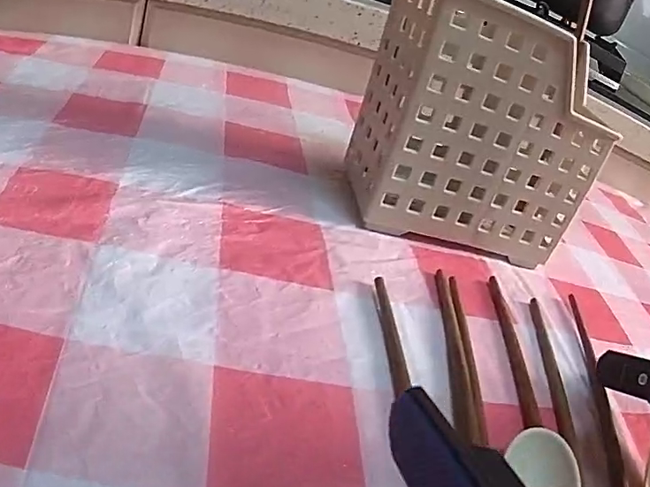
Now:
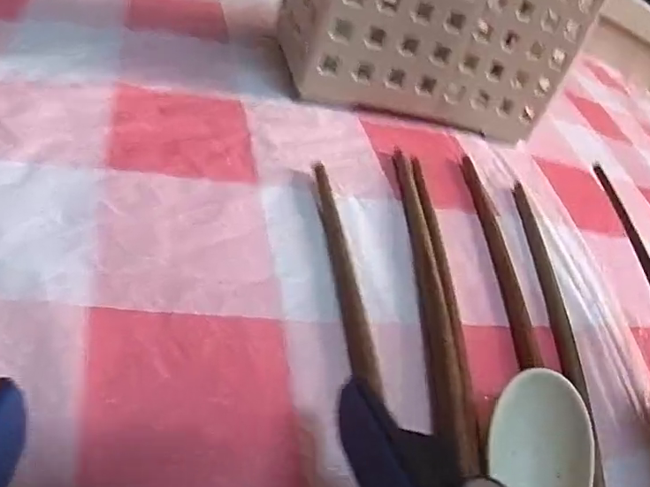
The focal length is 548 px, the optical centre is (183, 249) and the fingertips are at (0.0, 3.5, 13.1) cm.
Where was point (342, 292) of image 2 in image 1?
[394, 371]
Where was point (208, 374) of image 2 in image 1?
[299, 419]
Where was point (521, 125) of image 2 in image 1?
[540, 251]
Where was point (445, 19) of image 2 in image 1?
[482, 165]
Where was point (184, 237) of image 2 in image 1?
[280, 324]
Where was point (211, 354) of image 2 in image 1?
[301, 406]
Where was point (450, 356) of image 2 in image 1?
[472, 422]
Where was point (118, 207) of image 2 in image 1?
[231, 297]
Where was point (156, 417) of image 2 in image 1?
[262, 445]
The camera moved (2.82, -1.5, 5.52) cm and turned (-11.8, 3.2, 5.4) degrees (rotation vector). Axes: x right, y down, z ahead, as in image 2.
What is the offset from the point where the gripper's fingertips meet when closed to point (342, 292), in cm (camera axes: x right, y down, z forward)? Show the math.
In image 1: (394, 371)
Lens distortion: too large to triangulate
Depth ≈ 16.5 cm
Right of the camera ≈ 5.0 cm
Down from the camera ≈ 1.3 cm
Offset = (right, down, depth) − fingertips = (5.0, 1.3, 16.5) − (0.0, 3.5, 13.1) = (5.0, -2.2, 3.4) cm
Between the fingers? no
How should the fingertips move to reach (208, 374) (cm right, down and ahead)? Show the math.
In image 1: (299, 419)
Lens distortion: too large to triangulate
Depth ≈ 14.2 cm
Right of the camera = (x − centre x) × depth / focal length = (208 − 183) × 14.2 / 548 = 0.6 cm
Down from the camera = (y − centre y) × depth / focal length = (374 − 249) × 14.2 / 548 = 3.2 cm
Offset = (right, down, depth) − fingertips = (0.6, 3.2, 14.2) − (0.0, 3.5, 13.1) = (0.6, -0.3, 1.1) cm
Between the fingers? maybe
